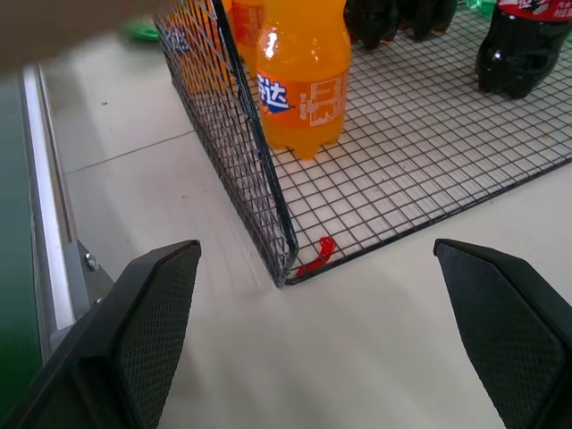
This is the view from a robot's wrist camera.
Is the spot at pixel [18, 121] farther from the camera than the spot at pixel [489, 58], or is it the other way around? spot at pixel [489, 58]
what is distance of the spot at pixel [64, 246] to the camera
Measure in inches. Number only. 5.6
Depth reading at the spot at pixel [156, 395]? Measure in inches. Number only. 2.8
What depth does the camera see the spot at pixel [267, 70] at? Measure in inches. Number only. 8.6
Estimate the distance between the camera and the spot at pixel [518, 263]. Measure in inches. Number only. 3.0
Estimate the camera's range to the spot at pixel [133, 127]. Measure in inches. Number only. 11.7
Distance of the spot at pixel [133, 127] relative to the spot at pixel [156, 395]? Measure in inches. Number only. 10.7
